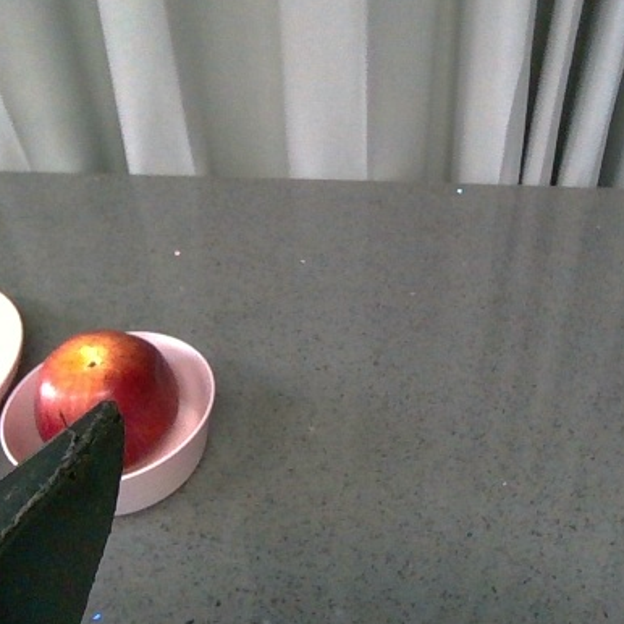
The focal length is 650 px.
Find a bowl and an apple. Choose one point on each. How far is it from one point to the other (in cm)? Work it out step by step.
Bowl: at (172, 461), depth ≈ 34.9 cm
Apple: at (104, 364), depth ≈ 34.1 cm
Gap in the image plane ≈ 6.4 cm
Depth gap = 34.9 − 34.1 = 0.8 cm
Total distance = √(gap in the image plane² + depth gap²) = √(6.4² + 0.8²) = 6.4 cm
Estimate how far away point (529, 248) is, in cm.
60.2
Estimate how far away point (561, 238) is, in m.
0.62
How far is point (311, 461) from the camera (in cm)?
38.7
